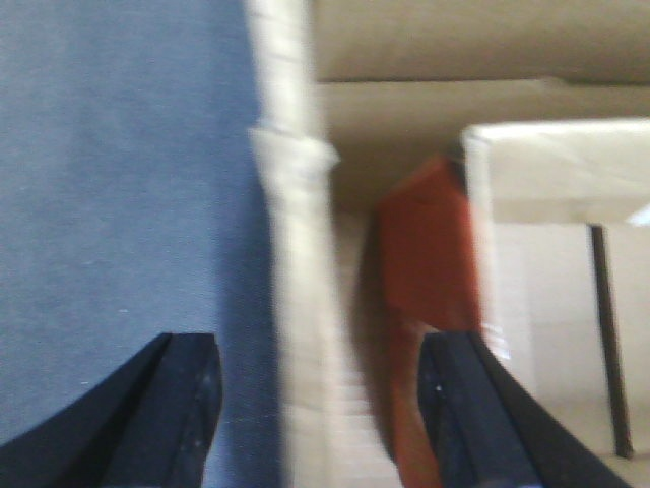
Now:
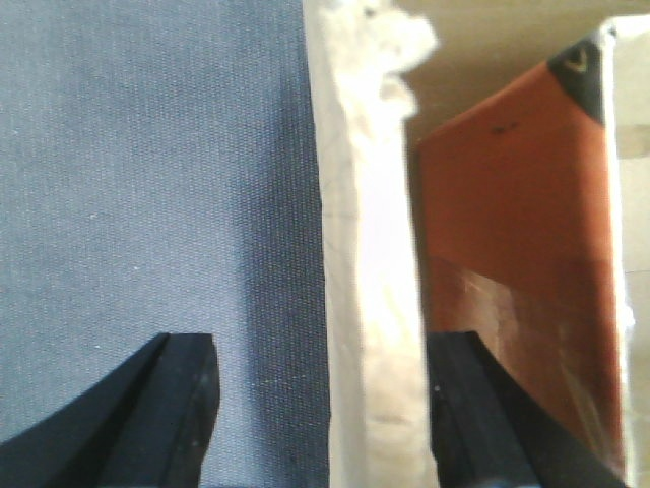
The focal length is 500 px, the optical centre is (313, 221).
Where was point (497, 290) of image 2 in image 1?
[415, 328]
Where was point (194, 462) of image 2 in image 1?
on the gripper
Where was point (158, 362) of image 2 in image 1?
on the gripper
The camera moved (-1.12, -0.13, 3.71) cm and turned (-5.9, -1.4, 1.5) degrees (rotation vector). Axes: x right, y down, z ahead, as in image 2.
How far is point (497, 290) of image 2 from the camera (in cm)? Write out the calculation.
Same point in image 1: (415, 328)
Lens distortion: small
With the camera's turn undone = (415, 328) rotated by (5.9, 1.4, -1.5) degrees = (428, 273)
Disparity in x = 428 - 497 = -69 px
Pixels from centre = 428 - 313 = 115 px
Depth = (focal length · move right - pixels from centre · move ahead) / disparity = (500 · (-1.12) - 115 · 3.71) / (-69) = (-560 - 426.65) / (-69) = -986.65 / (-69) = 14.3 cm
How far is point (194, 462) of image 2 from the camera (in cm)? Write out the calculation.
Same point in image 1: it moves with the camera, so can't triangulate
Depth by eye ≈ 9.1 cm
